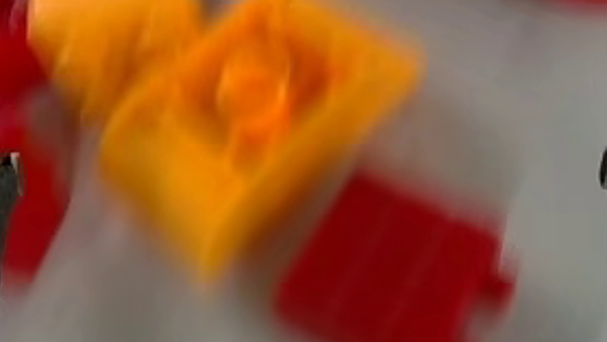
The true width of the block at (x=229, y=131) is 3.3 cm.
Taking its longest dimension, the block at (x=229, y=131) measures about 5.1 cm.
